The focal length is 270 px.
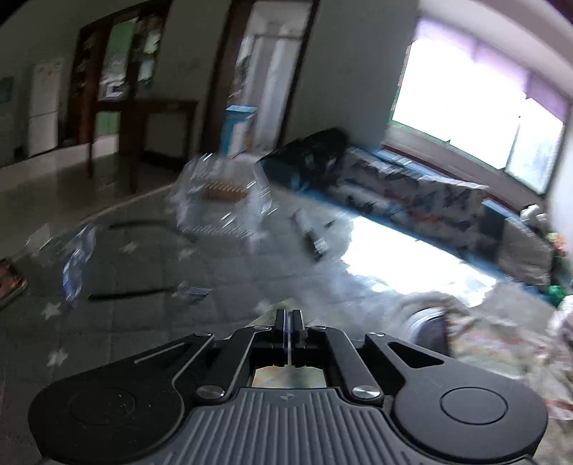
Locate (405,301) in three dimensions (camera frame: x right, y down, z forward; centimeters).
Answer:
(16.2, 6.8, 34.1)

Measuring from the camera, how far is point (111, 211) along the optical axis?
34.9cm

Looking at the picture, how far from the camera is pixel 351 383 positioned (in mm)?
63

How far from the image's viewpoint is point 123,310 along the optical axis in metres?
0.21

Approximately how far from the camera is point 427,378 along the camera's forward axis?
2.43 inches

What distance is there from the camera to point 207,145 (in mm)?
2358

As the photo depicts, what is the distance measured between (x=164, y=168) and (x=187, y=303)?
2.74 m

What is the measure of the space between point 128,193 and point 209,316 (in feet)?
7.41

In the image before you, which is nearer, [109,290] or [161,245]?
[109,290]

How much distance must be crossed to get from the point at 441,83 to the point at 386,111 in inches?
41.60

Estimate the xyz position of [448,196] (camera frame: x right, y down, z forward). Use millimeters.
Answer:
(1120, -392, 1591)

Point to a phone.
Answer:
(9, 286)

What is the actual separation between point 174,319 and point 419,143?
8.634 feet

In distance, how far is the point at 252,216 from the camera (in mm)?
391

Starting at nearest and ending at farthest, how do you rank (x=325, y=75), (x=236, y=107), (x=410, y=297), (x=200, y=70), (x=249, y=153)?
1. (x=410, y=297)
2. (x=325, y=75)
3. (x=200, y=70)
4. (x=236, y=107)
5. (x=249, y=153)

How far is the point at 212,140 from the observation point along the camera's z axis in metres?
2.38

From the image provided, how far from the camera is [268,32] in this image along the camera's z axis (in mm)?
3058

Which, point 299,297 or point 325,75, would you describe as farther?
point 325,75
